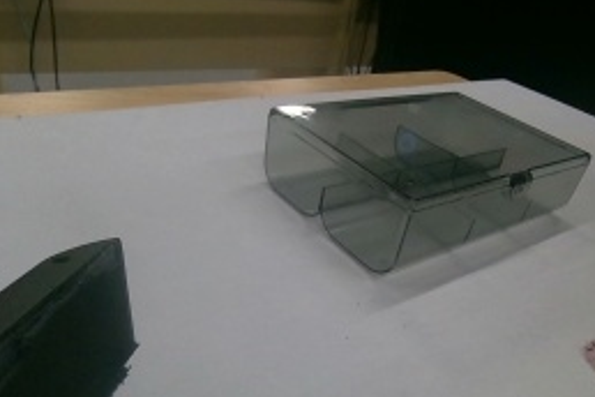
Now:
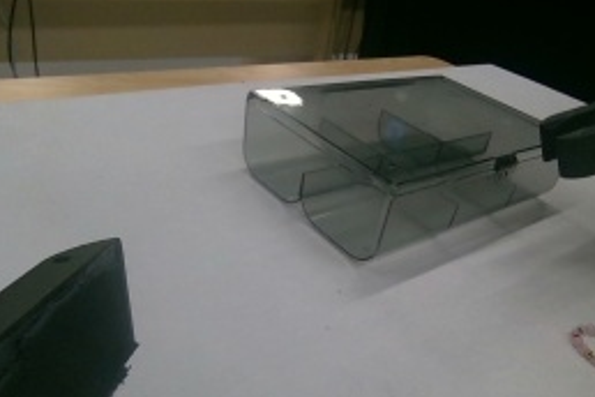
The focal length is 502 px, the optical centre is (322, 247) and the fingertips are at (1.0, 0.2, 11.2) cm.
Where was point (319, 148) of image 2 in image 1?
[337, 163]
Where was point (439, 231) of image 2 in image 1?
[455, 246]
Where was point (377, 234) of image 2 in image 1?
[395, 248]
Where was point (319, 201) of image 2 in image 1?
[338, 215]
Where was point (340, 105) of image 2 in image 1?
[358, 120]
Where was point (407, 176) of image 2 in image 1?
[425, 192]
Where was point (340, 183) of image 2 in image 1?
[358, 197]
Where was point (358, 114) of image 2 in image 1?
[376, 129]
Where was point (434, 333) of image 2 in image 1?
[451, 345]
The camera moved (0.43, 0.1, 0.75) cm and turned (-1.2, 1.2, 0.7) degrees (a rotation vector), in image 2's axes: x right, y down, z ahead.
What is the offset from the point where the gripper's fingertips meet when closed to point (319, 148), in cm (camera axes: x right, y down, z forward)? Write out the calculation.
Same point in image 1: (337, 163)
Lens distortion: small
Corrected for the turn = (337, 163) rotated by (1.2, -1.2, -0.7) degrees = (325, 152)
Shift in x = 325 - 319 = 6 px, too small to triangulate
Estimated depth ≈ 25.4 cm
Right of the camera = (x - centre x) * depth / focal length = (319 - 322) * 25.4 / 502 = -0.2 cm
Down from the camera = (y - centre y) * depth / focal length = (148 - 247) * 25.4 / 502 = -5.0 cm
Offset = (right, down, depth) - fingertips = (-0.2, -5.0, 25.4) - (1.0, 0.2, 11.2) = (-1.2, -5.2, 14.2) cm
If I closed now, would that point be between the fingertips? no
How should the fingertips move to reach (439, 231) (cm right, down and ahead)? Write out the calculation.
Same point in image 1: (455, 246)
Lens distortion: small
Corrected for the turn = (455, 246) rotated by (1.2, -1.2, -0.7) degrees = (444, 234)
Shift in x = 444 - 439 = 5 px, too small to triangulate
Estimated depth ≈ 28.7 cm
Right of the camera = (x - centre x) * depth / focal length = (439 - 322) * 28.7 / 502 = 6.7 cm
Down from the camera = (y - centre y) * depth / focal length = (231 - 247) * 28.7 / 502 = -0.9 cm
Offset = (right, down, depth) - fingertips = (6.7, -0.9, 28.7) - (1.0, 0.2, 11.2) = (5.7, -1.1, 17.5) cm
If I closed now, would that point be between the fingertips? no
